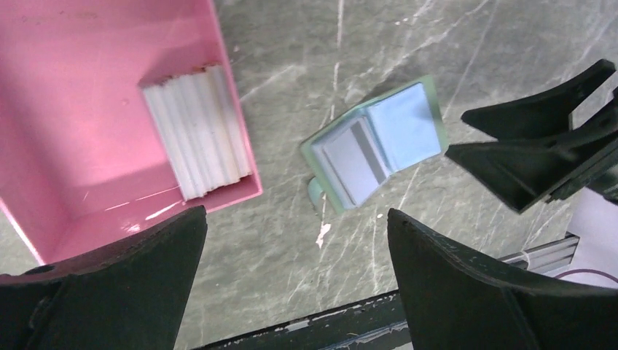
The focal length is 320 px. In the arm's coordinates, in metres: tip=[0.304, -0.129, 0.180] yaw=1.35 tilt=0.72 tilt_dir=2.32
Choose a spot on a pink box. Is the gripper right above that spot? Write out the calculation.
Pink box: at (89, 186)
Where the gripper would land: (239, 160)
Offset right in the image ≈ -0.110 m
Offset up in the image ≈ -0.024 m
Image right, in the arm's axes = (cos(yaw), sin(yaw)) = (cos(1.35), sin(1.35)) = (0.219, 0.976)
Image up, in the arm's axes = (-sin(yaw), cos(yaw)) = (-0.976, 0.219)
Move = offset right * image right + offset up * image up = -0.110 * (0.219, 0.976) + (-0.024) * (-0.976, 0.219) = (-0.001, -0.113) m
New position = tip + move = (0.304, -0.129) + (-0.001, -0.113) = (0.303, -0.242) m
Length of the move = sqrt((-0.001)^2 + (-0.113)^2) = 0.113 m
Lined up (within 0.02 m)? 0.113 >= 0.02, so no
